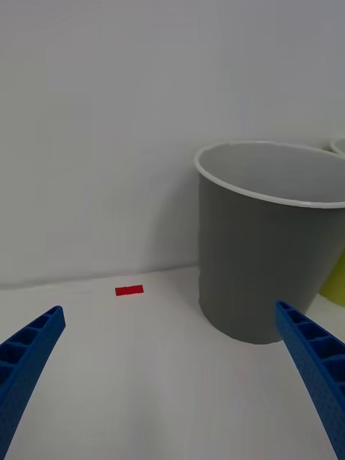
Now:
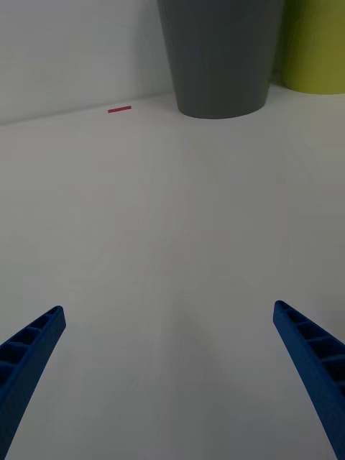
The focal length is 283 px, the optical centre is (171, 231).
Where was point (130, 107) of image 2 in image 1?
[141, 289]
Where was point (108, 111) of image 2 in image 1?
[116, 291]
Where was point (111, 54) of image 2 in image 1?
[130, 233]
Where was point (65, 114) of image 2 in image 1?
[62, 284]
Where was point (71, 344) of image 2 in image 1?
out of view
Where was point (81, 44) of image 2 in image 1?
[98, 223]
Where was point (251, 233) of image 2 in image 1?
out of view
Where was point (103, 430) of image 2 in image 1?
out of view
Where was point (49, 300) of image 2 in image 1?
out of view
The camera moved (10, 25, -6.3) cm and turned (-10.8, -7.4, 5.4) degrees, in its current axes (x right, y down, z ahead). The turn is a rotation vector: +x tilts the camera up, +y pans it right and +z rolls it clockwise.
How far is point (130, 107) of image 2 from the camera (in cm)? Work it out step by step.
Match in image 1: (141, 289)
Lens distortion: small
Without the rotation = (141, 289) rotated by (10.8, 7.4, -5.4) degrees = (181, 236)
Disparity in y = 236 - 107 = 129 px
Pixels from centre = 236 - 231 = 5 px
Depth = (focal length * move down - pixels from centre * move ahead) / disparity = (283 * 25 - 5 * (-6.3)) / 129 = (7075 - (-31.5)) / 129 = 7106.5 / 129 = 55.1 cm
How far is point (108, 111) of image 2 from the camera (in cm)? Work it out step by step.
Match in image 1: (116, 291)
Lens distortion: small
Without the rotation = (116, 291) rotated by (10.8, 7.4, -5.4) degrees = (157, 239)
Disparity in y = 239 - 111 = 128 px
Pixels from centre = 239 - 231 = 8 px
Depth = (focal length * move down - pixels from centre * move ahead) / disparity = (283 * 25 - 8 * (-6.3)) / 128 = (7075 - (-50.4)) / 128 = 7125.4 / 128 = 55.7 cm
